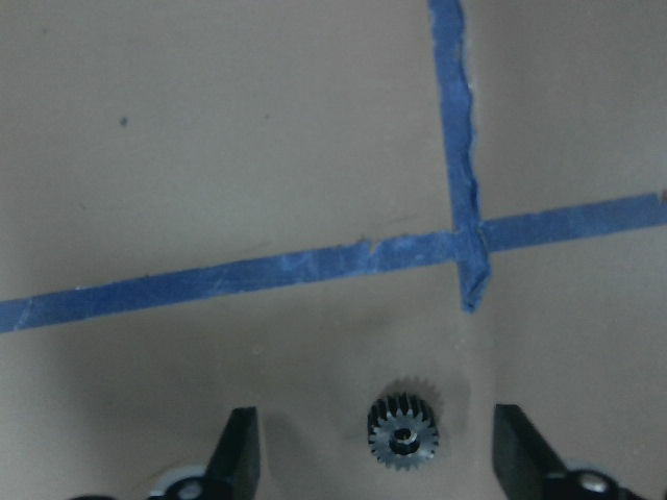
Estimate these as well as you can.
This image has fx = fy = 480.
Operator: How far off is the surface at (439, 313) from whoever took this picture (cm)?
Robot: Roughly 15.0 cm
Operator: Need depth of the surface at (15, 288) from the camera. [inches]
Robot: Roughly 5.9 in
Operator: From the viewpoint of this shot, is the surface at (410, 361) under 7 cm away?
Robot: No
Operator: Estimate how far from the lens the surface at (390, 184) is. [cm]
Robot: Roughly 14.1 cm
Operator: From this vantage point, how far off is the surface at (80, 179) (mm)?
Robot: Roughly 142 mm
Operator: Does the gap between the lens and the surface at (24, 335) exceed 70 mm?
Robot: Yes
